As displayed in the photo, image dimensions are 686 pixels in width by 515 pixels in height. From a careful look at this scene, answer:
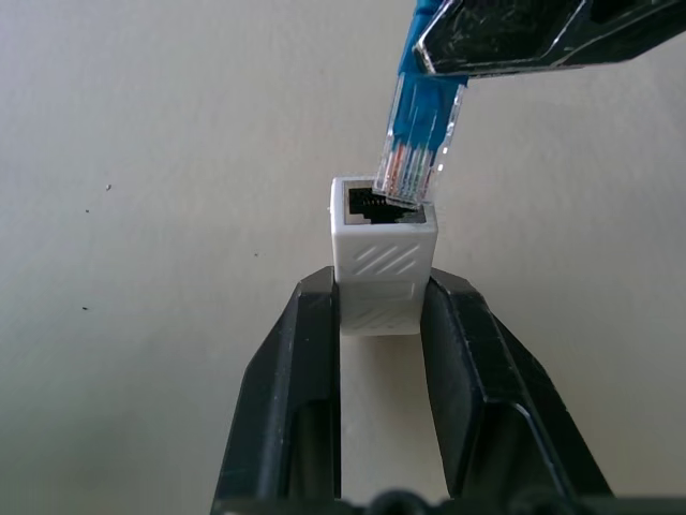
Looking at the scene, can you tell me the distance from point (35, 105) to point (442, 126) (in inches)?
5.80

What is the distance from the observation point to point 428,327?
9.0 cm

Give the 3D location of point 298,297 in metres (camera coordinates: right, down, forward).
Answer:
(-0.009, 0.007, 0.081)

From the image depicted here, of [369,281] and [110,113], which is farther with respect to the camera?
[110,113]

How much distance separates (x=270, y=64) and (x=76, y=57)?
0.242 feet

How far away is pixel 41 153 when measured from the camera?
137 millimetres

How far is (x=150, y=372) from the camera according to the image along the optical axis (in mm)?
107

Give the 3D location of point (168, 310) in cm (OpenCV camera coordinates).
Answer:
(-4.7, 1.4, 11.3)

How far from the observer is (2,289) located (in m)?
0.12

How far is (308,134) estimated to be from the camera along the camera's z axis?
0.14 metres

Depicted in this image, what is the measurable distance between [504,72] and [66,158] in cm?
13.5

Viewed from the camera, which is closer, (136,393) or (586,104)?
(136,393)

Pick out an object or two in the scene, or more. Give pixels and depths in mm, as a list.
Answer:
- white coupler (381, 263): 86 mm

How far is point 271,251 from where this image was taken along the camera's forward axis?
120mm

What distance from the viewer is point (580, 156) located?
0.445 feet

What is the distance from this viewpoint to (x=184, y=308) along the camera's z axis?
114 mm

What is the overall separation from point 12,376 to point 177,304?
44 mm

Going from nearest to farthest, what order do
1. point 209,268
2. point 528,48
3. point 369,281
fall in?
1. point 528,48
2. point 369,281
3. point 209,268
